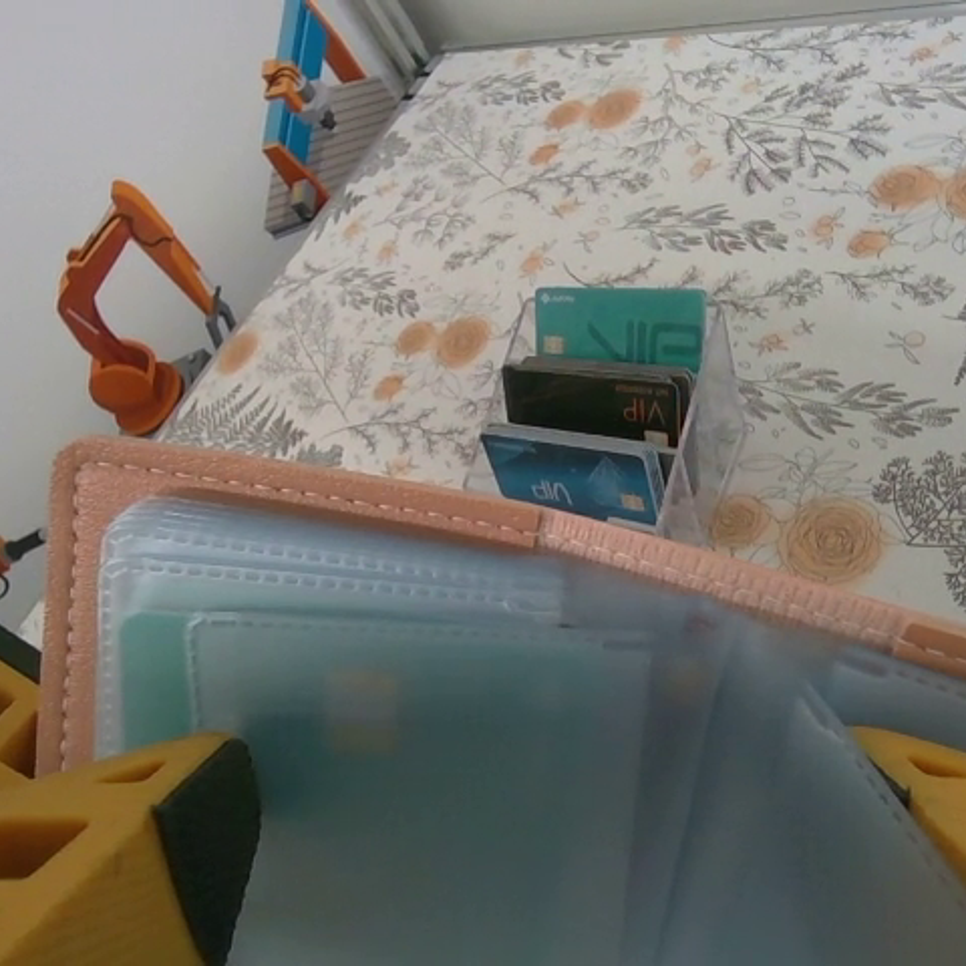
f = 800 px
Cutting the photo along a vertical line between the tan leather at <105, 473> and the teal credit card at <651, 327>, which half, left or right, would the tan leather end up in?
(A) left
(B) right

A

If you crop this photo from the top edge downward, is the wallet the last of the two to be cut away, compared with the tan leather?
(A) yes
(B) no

A

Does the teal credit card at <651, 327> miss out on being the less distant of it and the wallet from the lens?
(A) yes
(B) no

A

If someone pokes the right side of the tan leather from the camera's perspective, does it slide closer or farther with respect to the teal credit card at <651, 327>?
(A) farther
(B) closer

A

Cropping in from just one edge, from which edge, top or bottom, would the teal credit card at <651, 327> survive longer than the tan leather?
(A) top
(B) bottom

B

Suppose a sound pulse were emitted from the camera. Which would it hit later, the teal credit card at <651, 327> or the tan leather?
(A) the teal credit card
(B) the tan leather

A

